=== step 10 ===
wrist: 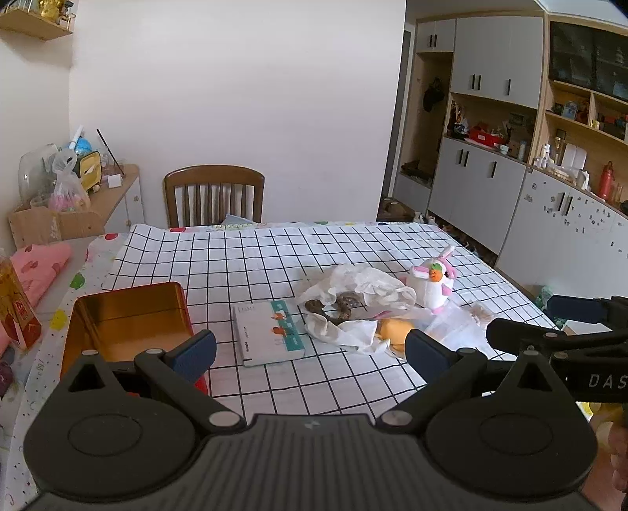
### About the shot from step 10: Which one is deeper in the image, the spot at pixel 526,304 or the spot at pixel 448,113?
spot at pixel 448,113

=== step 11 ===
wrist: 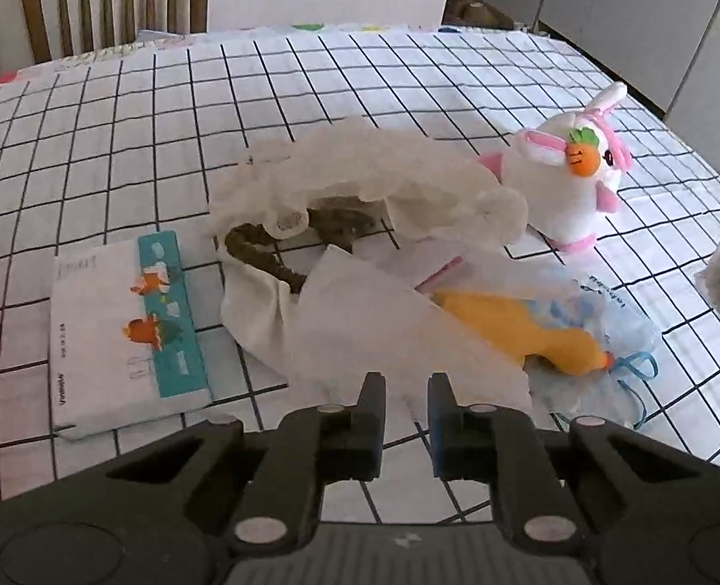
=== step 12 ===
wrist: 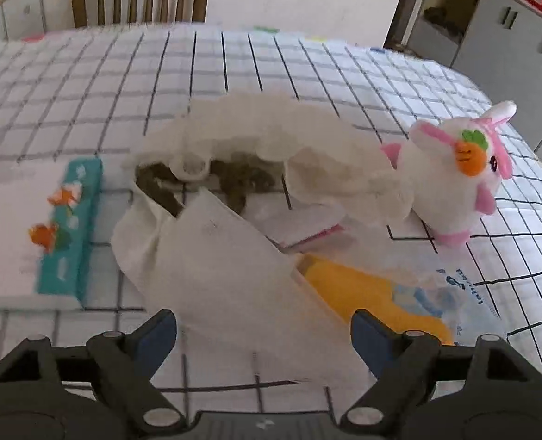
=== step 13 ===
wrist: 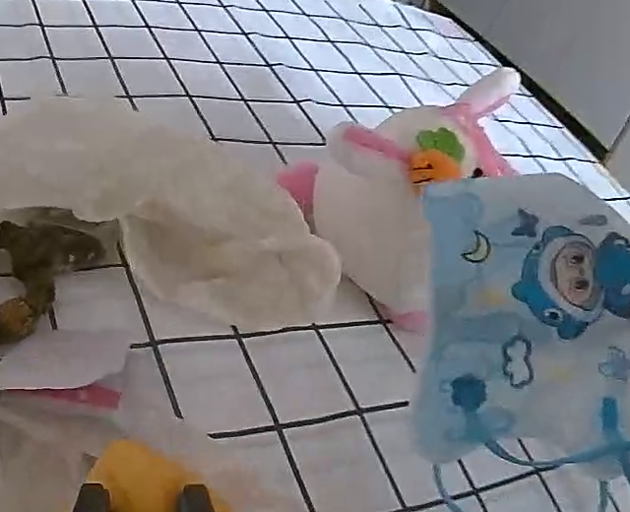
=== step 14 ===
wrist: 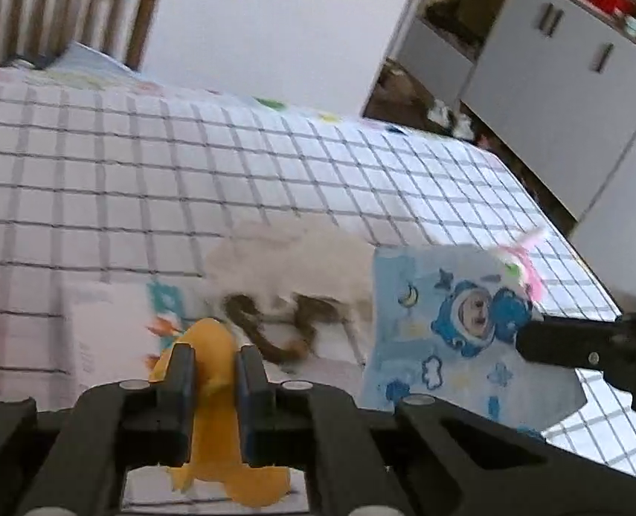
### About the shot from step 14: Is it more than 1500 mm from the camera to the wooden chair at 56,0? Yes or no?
No.

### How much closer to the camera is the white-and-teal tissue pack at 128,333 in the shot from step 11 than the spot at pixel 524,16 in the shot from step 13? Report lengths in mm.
2143

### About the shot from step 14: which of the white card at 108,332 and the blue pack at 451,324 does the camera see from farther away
white card

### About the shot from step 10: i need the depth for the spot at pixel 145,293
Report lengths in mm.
403

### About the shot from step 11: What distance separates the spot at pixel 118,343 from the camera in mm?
232

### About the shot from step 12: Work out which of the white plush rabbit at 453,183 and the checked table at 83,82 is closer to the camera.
white plush rabbit

